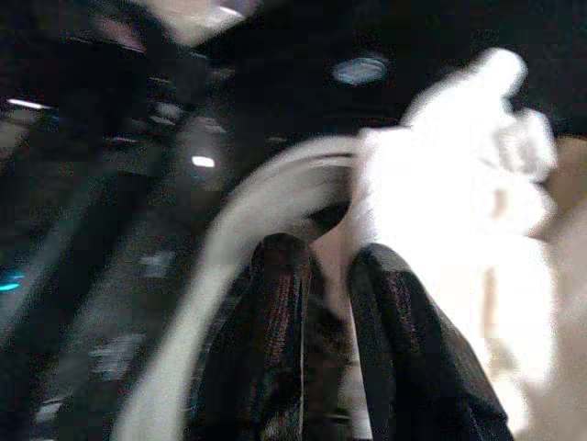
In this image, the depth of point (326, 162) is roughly 36.7 centimeters.
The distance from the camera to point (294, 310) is 6.9 centimeters.
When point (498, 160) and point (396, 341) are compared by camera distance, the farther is point (498, 160).
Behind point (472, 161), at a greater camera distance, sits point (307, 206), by 21.7 centimeters.
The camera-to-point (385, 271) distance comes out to 8.1 centimeters.
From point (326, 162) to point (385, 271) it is 29.4 centimeters.
